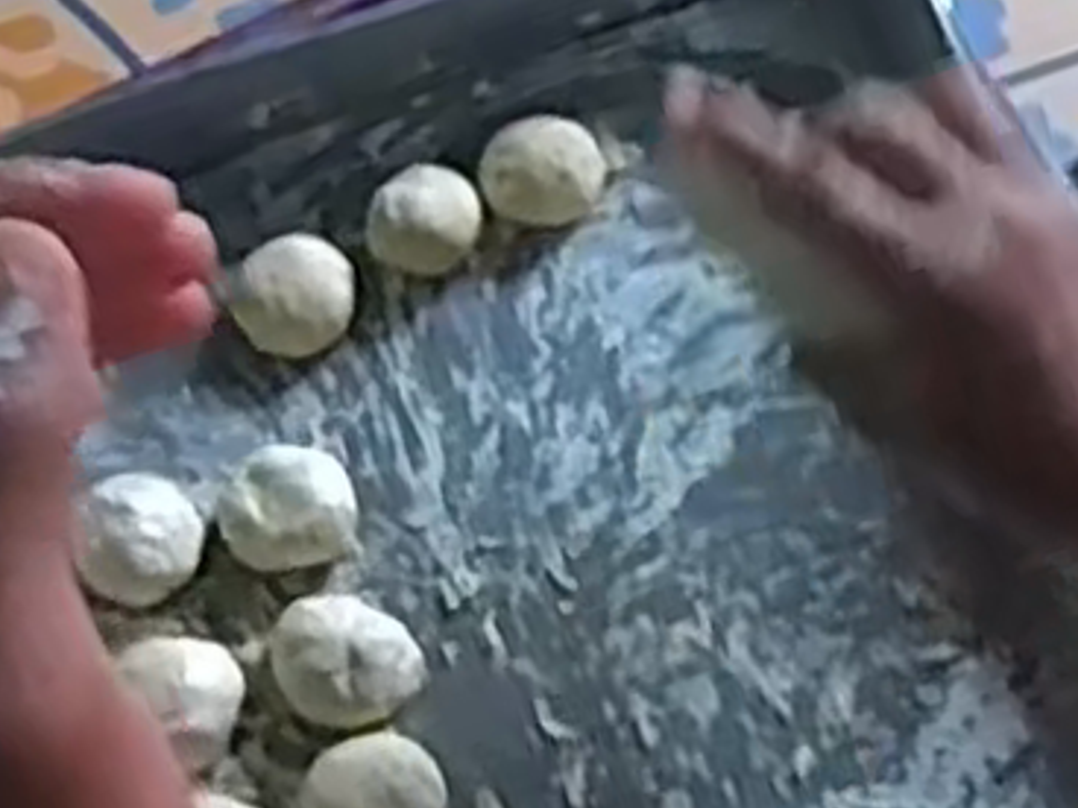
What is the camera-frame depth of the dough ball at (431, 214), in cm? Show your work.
Edges: (365, 221), (484, 221)
Actual size parallel to the image plane ≈ 4.5 cm
Size in the image = 484 − 365 = 119 px
Focal length ≈ 1880 px
Distance from the camera = focal length × actual size ÷ size in the image = 1880 × 4.5 ÷ 119 = 71.1 cm
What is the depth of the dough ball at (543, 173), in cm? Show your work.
Edges: (477, 173), (609, 173)
Actual size parallel to the image plane ≈ 5.0 cm
Size in the image = 609 − 477 = 132 px
Distance from the camera = focal length × actual size ÷ size in the image = 1880 × 5.0 ÷ 132 = 71.2 cm
